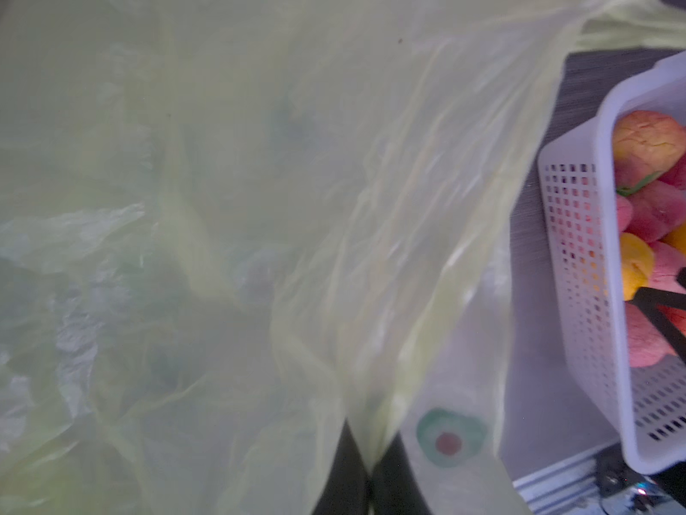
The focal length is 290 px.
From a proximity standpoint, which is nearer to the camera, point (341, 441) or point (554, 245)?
point (341, 441)

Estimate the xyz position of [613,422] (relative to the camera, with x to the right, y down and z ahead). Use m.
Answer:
(0.281, 0.160, 0.282)

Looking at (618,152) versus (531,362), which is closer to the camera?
(618,152)

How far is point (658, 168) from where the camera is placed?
0.822 ft

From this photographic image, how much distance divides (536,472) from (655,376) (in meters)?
0.19

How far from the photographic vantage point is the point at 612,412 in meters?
0.28

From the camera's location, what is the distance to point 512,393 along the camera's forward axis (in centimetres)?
34.9

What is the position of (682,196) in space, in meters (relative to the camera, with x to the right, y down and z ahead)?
(0.344, -0.058, 0.262)

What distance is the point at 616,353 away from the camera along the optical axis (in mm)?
233

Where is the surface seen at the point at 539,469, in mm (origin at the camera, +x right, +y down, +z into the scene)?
(268, 270, 380)

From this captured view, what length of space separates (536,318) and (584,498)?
299 millimetres

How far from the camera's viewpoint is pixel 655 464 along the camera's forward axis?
0.873 ft

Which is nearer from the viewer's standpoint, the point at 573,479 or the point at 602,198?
the point at 602,198

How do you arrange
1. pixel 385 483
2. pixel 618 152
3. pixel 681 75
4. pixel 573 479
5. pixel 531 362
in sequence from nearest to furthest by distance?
pixel 385 483 → pixel 681 75 → pixel 618 152 → pixel 531 362 → pixel 573 479

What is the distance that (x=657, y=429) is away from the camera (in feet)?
0.94

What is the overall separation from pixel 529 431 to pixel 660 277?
0.755ft

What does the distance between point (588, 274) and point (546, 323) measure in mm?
102

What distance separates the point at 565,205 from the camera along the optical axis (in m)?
0.26

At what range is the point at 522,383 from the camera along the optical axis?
0.35 metres

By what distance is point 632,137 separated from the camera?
0.810 feet

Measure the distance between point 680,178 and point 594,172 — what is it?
16.9 cm

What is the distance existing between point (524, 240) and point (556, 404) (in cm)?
21.9

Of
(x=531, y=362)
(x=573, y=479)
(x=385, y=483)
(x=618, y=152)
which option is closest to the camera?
(x=385, y=483)
